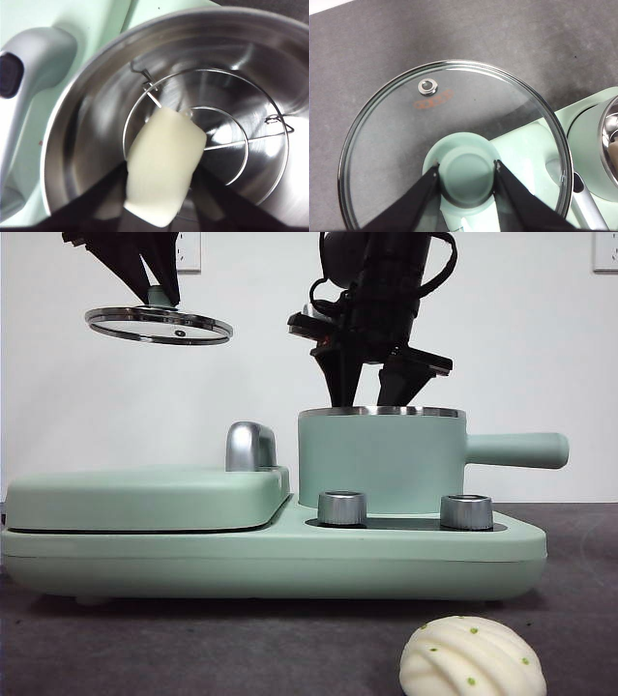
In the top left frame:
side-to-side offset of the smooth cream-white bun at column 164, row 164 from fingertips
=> That's 0.2 centimeters to the right.
